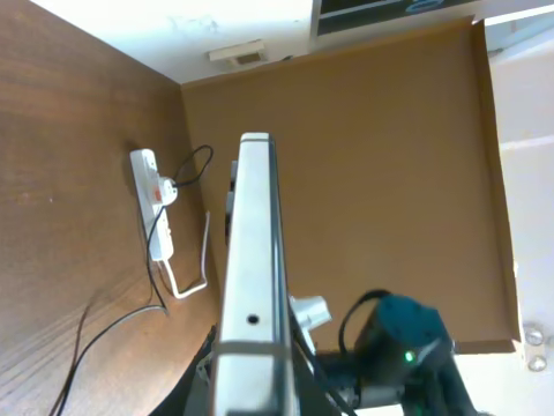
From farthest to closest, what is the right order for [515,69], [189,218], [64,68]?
1. [515,69]
2. [189,218]
3. [64,68]

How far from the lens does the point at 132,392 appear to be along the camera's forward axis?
54.5 cm

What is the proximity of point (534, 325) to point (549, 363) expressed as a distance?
0.992 ft

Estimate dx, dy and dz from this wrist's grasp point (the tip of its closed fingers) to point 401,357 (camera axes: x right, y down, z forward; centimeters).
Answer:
(11.0, 9.2, 22.5)

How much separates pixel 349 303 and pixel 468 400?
70.7 centimetres

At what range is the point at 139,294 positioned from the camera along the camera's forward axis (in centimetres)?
61.2

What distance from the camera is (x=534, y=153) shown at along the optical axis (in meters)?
2.62

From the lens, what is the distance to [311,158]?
103.2cm

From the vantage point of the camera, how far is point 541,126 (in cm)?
231.7

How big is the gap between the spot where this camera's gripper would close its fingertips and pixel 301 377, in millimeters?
30

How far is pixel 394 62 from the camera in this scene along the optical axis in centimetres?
98.4

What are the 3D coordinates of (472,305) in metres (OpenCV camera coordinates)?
(0.520, 0.260, 1.022)

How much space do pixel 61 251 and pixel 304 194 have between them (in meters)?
0.70

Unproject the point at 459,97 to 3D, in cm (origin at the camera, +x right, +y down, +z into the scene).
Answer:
(46.3, -28.0, 97.3)

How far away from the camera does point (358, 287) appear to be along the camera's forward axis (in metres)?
1.05

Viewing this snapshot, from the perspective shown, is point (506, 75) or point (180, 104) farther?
point (506, 75)

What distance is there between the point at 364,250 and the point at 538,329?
8.327ft

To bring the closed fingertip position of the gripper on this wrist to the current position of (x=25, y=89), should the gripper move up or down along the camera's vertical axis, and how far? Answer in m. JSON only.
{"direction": "up", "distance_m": 0.174}

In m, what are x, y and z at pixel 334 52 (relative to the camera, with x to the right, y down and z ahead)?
(0.150, -0.411, 0.999)

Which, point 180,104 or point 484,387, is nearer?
point 180,104

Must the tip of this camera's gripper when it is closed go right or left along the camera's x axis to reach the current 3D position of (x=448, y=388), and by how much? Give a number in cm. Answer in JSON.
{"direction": "right", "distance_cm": 17.0}

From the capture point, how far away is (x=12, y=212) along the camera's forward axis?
1.232 ft

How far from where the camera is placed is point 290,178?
1.04 m

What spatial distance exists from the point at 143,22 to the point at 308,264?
28.50 inches

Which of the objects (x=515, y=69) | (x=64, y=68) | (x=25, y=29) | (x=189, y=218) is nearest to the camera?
(x=25, y=29)

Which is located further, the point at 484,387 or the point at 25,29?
the point at 484,387

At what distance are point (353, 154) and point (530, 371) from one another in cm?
281.4
